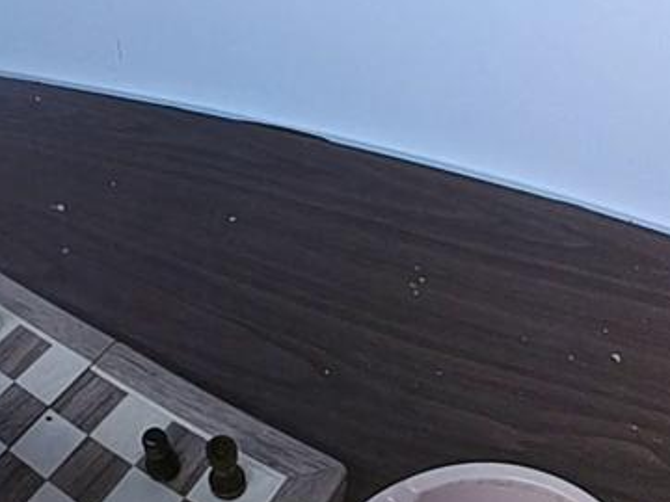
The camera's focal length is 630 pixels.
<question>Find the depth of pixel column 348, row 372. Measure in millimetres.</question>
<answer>Roughly 351 mm.</answer>
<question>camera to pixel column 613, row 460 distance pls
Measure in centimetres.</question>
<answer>I'd estimate 30.8 cm.</answer>
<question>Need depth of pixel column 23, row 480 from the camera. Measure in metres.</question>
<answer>The depth is 0.256 m.</answer>
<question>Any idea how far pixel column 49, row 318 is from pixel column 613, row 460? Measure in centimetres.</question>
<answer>Close to 32.5 cm.</answer>
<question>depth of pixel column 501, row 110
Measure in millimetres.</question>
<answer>That's 505 mm.</answer>
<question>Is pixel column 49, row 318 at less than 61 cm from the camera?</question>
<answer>yes</answer>
